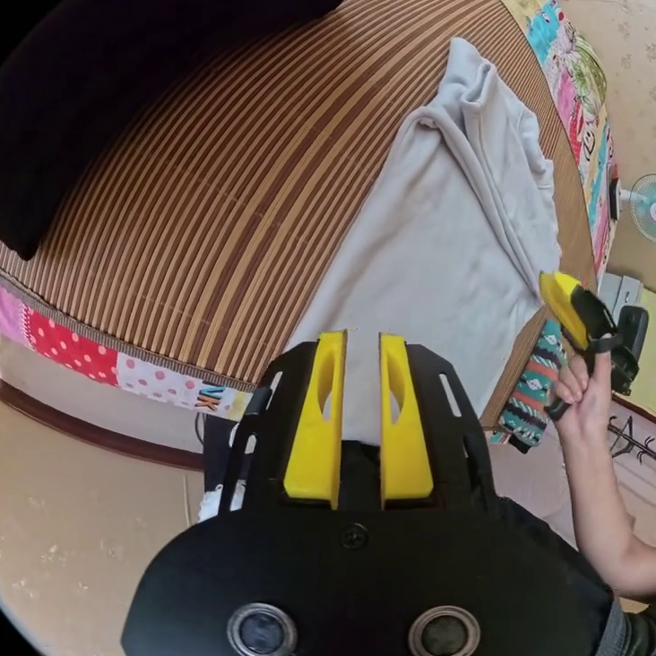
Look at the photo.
Operator: What's the depth of the spot at pixel <371, 196> in this frame?
Robot: 21.4 cm
Operator: What's the depth of the spot at pixel <308, 521> in this frame?
Robot: 4.8 cm
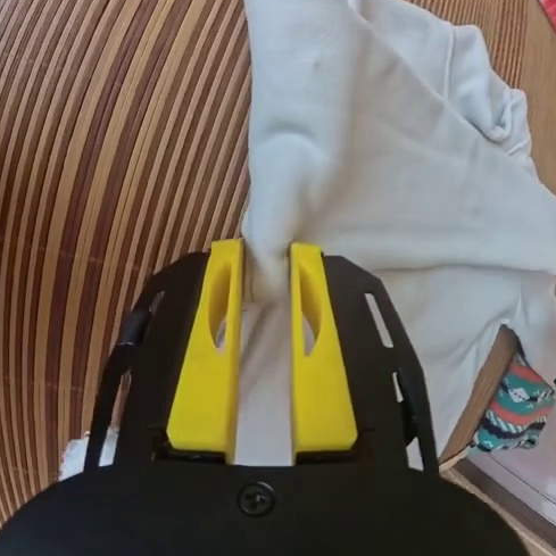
Operator: What's the depth of the spot at pixel <135, 255> in this frame?
Robot: 16.4 cm
Operator: What's the depth of the spot at pixel <474, 231> in this frame?
Robot: 28.1 cm
